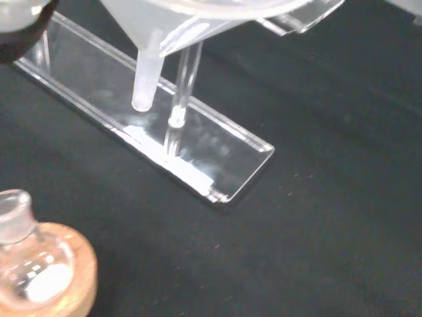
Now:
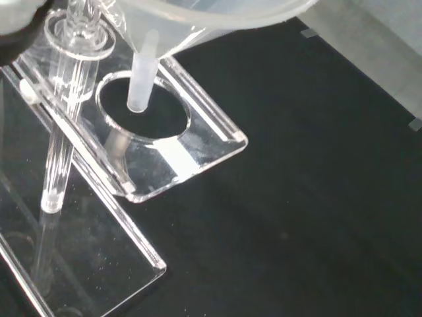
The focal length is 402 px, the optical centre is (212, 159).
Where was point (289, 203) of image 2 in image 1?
[342, 95]
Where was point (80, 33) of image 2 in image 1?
out of view
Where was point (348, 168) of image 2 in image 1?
[377, 64]
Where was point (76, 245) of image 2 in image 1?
[204, 144]
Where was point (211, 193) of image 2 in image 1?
[282, 98]
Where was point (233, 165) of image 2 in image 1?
[288, 77]
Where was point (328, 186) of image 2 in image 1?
[366, 79]
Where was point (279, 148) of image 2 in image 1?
[318, 59]
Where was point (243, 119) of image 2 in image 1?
[282, 43]
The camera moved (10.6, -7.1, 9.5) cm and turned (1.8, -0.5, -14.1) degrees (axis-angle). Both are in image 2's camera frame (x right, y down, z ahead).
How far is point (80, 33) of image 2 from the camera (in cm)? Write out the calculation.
In image 1: out of view, so can't triangulate
Depth by eye ≈ 20.4 cm
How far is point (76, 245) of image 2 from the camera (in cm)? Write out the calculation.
In image 1: (204, 144)
Lens distortion: small
Without the rotation = (204, 144) rotated by (-1.8, 0.5, 14.1) degrees = (210, 155)
Shift in x = 210 − 76 = 134 px
Pixels from centre = 210 − 212 = -2 px
Depth = (focal length × move right − pixels from centre × move ahead) / shift = (402 × 10.6 − (-2) × 9.5) / 134 = (4261.2 − (-19)) / 134 = 4280.2 / 134 = 31.9 cm
